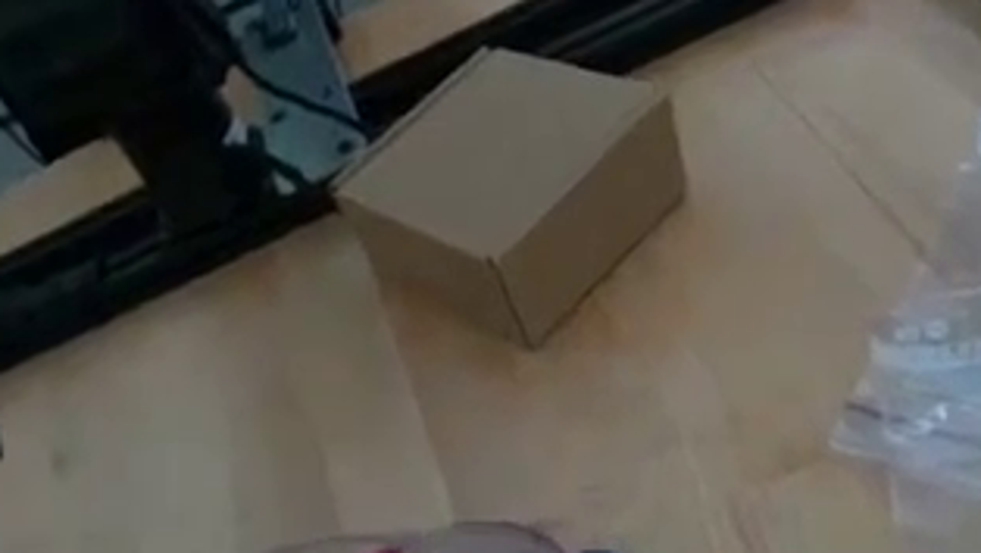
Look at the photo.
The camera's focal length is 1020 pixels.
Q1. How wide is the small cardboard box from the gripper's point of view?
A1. Roughly 118 millimetres.

